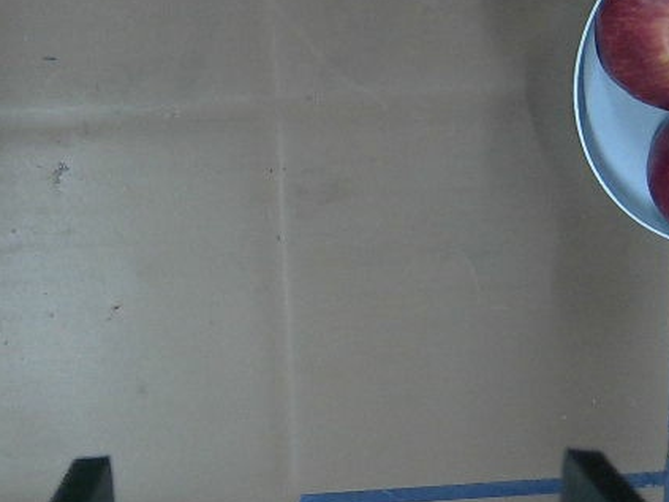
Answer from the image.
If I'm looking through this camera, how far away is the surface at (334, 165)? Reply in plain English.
Along the camera's viewing axis, the surface at (334, 165) is 40.7 centimeters out.
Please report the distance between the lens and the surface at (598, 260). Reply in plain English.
In camera coordinates, the surface at (598, 260) has a depth of 43.7 centimeters.
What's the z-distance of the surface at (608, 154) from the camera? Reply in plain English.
In this image, the depth of the surface at (608, 154) is roughly 41.1 centimeters.
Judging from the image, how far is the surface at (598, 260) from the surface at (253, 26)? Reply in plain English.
The straight-line distance between the surface at (598, 260) and the surface at (253, 26) is 23.7 centimeters.
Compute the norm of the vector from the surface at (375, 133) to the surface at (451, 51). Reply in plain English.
Measured in 3D, the distance from the surface at (375, 133) to the surface at (451, 51) is 6.0 centimeters.
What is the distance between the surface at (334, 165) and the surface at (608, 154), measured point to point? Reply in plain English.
The surface at (608, 154) lies at a distance from the surface at (334, 165) of about 14.9 centimeters.
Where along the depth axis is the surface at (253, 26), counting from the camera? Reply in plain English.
The distance from the camera to the surface at (253, 26) is 38.3 centimeters.
